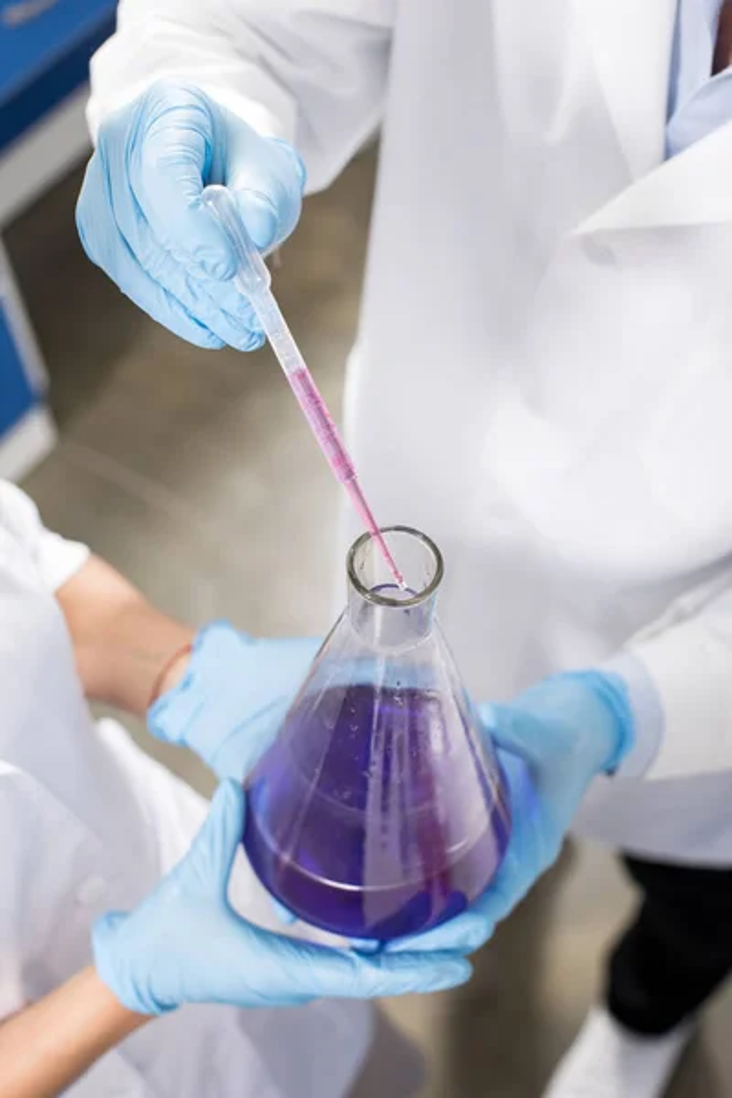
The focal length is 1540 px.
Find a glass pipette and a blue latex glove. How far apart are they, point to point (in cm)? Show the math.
Glass pipette: at (291, 359), depth ≈ 52.4 cm
Blue latex glove: at (233, 947), depth ≈ 62.8 cm
Offset across the image ≈ 22.9 cm
Depth offset = 62.8 - 52.4 = 10.4 cm
Distance = sqrt(offset across the image^2 + depth offset^2) = sqrt(22.9^2 + 10.4^2) = 25.2 cm
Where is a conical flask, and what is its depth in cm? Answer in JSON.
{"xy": [379, 769], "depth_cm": 55.1}
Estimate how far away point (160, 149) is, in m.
0.556
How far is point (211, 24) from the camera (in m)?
0.674
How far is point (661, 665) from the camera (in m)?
0.686
